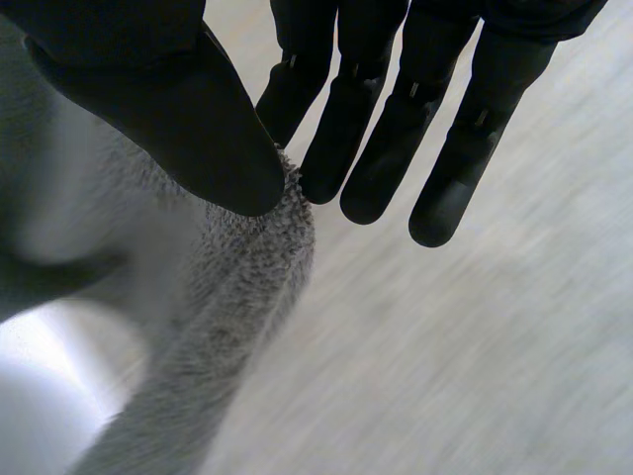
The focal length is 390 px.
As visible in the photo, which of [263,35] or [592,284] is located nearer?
[592,284]

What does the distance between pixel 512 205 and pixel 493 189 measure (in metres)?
0.038

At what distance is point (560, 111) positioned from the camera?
25.14 inches

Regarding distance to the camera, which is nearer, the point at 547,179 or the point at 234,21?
the point at 547,179

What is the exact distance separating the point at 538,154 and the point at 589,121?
0.105 m

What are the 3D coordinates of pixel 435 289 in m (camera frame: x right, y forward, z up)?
(0.184, 0.586, -0.083)

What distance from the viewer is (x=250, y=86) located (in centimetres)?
71.1

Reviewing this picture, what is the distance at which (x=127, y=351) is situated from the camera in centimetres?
61.0

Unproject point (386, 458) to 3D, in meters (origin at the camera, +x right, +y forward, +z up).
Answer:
(0.101, 0.535, -0.310)

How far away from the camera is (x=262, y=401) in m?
0.571

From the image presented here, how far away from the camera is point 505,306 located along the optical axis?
1.868 ft

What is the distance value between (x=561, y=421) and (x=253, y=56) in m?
0.765

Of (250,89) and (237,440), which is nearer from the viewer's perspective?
(237,440)

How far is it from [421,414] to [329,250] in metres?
0.270

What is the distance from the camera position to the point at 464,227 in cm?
60.5

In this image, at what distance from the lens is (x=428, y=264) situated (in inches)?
23.49

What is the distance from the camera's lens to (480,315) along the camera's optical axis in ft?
1.870

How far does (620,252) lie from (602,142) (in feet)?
0.590

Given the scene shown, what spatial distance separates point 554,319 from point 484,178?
234 mm

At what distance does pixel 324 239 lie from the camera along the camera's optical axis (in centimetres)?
62.4

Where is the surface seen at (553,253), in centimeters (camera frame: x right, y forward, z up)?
(36.1, 58.1, -2.9)
